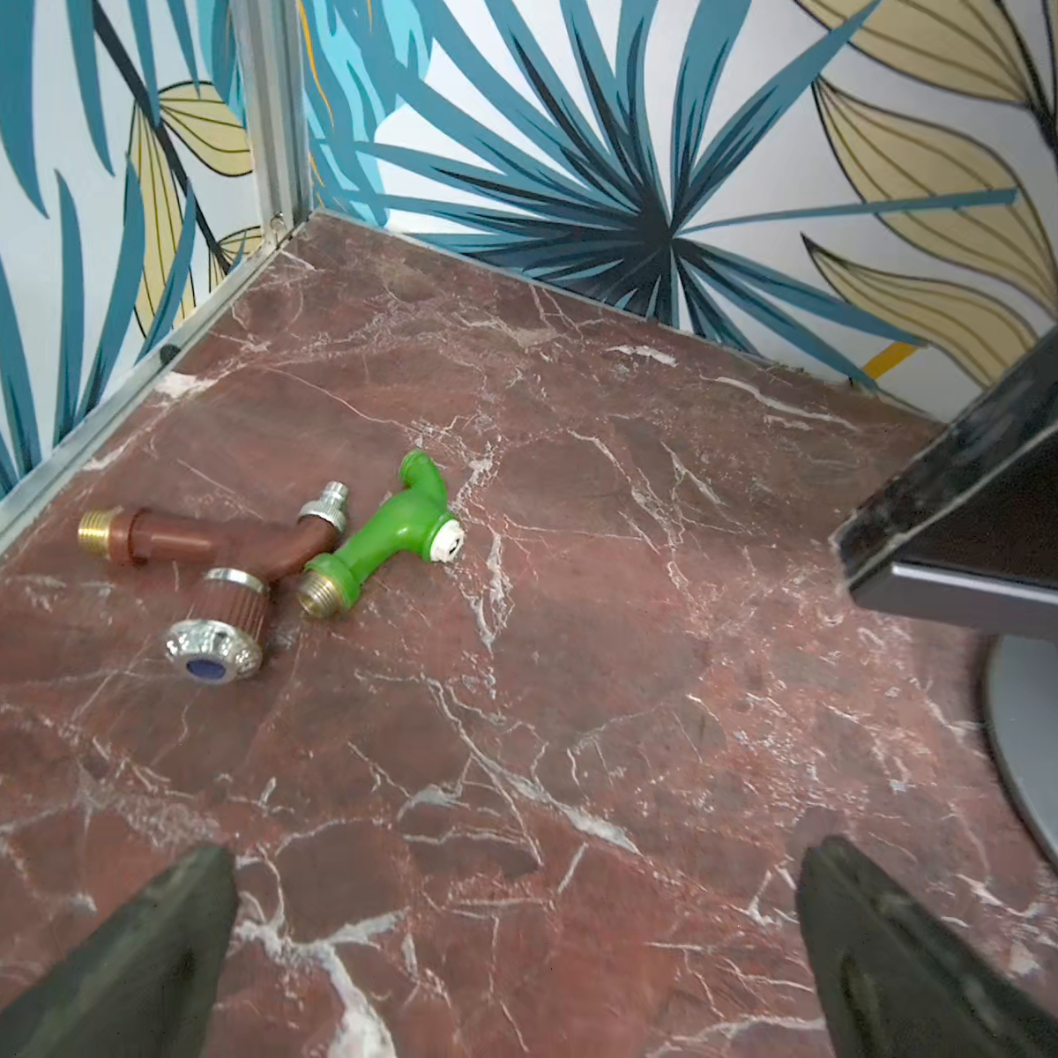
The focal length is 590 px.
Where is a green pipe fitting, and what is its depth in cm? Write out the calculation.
Location: (414, 523)
Edge pixels: (328, 617), (446, 490)
Size in the image = sqrt((446 - 328)**2 + (617 - 490)**2) = 173 px
Actual size ~ 8.7 cm
Distance = focal length * actual size / size in the image = 590 * 8.7 / 173 = 29.7 cm
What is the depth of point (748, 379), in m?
0.465
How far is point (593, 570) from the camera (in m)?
0.333
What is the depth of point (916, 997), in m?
0.069
